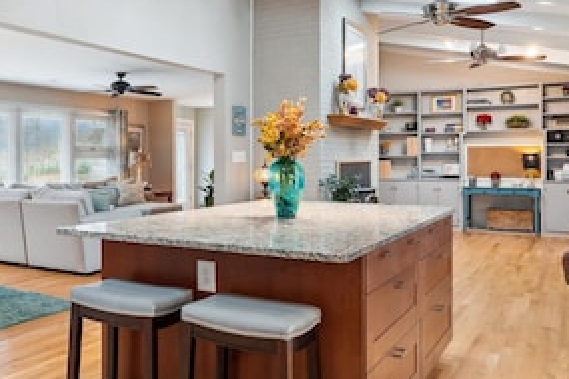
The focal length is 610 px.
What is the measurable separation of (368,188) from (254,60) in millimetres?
2220

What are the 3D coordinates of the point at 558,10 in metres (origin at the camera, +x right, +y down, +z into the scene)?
(2.65, -1.80, 6.84)

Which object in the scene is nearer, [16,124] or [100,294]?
[100,294]

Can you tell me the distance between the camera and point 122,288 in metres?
2.42

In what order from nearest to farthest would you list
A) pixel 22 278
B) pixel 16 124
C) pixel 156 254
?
1. pixel 156 254
2. pixel 22 278
3. pixel 16 124

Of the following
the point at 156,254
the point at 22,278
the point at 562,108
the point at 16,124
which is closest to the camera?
the point at 156,254

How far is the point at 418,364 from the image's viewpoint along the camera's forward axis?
314 centimetres

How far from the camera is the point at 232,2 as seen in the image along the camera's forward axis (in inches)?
243

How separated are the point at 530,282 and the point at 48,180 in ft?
22.7

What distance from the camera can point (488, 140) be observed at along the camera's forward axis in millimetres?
10868

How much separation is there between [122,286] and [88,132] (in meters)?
8.49

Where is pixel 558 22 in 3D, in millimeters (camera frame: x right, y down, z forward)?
(2693, -1710, 6949)

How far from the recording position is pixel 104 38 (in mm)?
4193

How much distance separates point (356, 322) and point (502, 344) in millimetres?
2296

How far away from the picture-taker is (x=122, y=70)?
25.9 ft

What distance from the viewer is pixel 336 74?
7019 mm

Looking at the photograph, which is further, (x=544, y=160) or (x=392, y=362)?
(x=544, y=160)

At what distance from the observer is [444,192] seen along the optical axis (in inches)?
423

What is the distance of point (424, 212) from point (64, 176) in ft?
25.0

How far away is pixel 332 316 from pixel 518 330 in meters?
2.73

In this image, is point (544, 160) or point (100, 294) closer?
point (100, 294)

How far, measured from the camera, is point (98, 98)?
1060cm

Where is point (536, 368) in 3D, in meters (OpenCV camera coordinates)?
(1.35, 1.00, 3.83)
